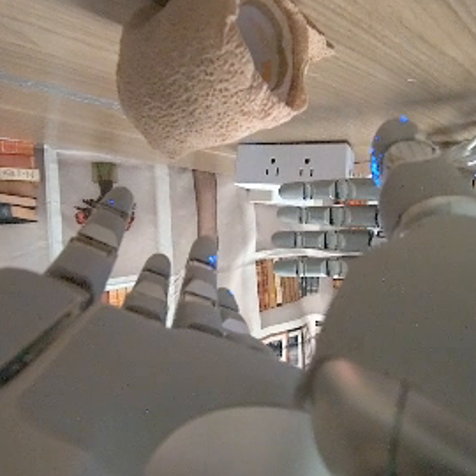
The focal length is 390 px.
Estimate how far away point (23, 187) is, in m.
0.55
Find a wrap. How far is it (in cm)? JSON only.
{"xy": [208, 71], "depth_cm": 14.7}
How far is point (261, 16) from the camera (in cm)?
16.7
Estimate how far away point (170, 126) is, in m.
0.17
